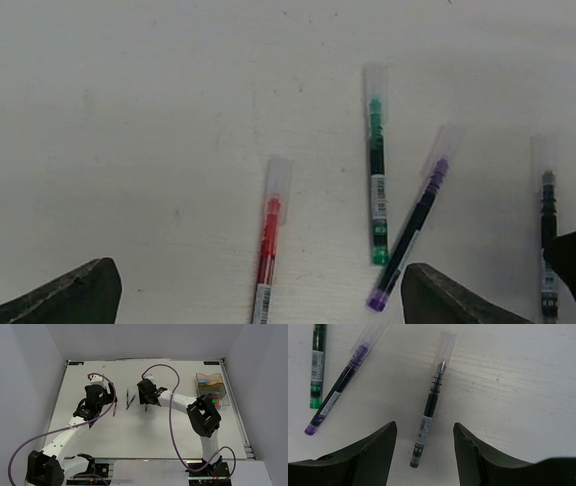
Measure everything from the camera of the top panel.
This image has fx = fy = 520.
<question>Under 8 cm from my fingertips to the red pen near [263, 276]?</question>
<answer>No.</answer>
